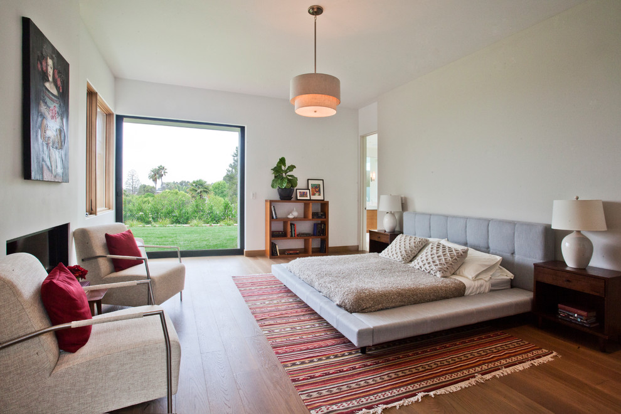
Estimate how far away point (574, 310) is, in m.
2.59
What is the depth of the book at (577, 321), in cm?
257.6
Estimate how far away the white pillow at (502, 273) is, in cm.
316.6
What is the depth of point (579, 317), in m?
2.58
